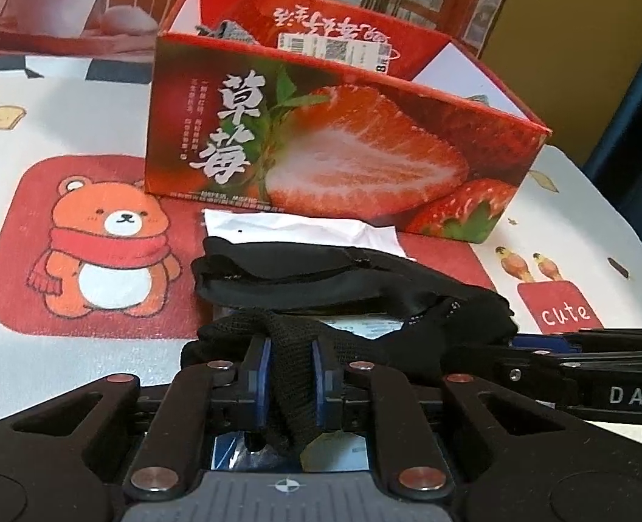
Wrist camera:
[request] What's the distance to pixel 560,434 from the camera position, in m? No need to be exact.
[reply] About 0.07 metres
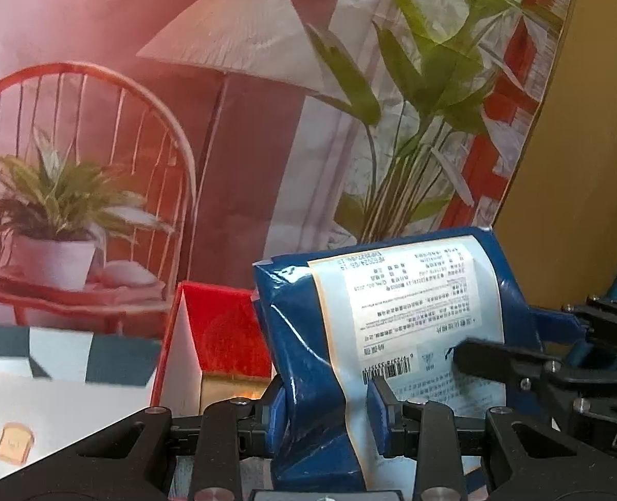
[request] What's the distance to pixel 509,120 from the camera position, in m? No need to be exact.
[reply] About 0.55 metres
